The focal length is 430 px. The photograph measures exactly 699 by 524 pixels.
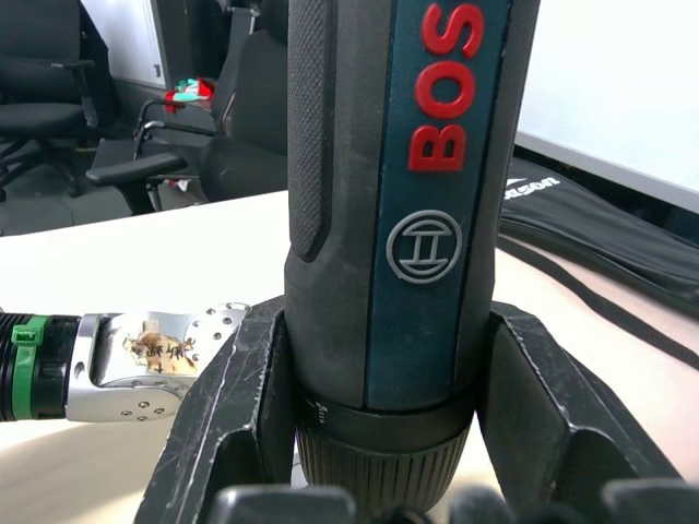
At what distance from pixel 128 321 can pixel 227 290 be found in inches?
7.89

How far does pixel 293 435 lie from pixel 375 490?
2.0 centimetres

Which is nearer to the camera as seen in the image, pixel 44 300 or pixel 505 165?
pixel 505 165

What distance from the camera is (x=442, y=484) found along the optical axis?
0.087 meters

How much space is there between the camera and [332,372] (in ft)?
0.236

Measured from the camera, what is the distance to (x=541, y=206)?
58.4 centimetres

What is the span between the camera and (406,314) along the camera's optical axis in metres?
0.067

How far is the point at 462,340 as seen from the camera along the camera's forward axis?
0.072 meters

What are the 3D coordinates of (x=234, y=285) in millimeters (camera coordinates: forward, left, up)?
(449, 122, -29)

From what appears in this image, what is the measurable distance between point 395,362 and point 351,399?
0.010m

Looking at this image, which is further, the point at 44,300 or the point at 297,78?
the point at 44,300

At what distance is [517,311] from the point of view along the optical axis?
80 millimetres

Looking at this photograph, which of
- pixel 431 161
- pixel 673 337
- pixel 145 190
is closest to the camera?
pixel 431 161

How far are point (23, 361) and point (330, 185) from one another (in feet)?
0.754

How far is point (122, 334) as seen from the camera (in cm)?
23.5

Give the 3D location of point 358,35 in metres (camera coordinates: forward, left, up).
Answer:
(0.056, -0.001, 0.029)

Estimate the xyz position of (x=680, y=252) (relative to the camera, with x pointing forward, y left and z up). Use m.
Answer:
(0.481, -0.370, 0.005)

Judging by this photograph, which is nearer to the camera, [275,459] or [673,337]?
[275,459]

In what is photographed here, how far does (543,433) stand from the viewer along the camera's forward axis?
0.061 metres

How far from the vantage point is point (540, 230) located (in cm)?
53.1

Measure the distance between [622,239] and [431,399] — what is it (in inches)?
20.86

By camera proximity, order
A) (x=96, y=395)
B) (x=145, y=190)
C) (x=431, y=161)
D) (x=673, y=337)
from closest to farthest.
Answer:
(x=431, y=161)
(x=96, y=395)
(x=673, y=337)
(x=145, y=190)

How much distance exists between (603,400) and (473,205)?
0.033 m
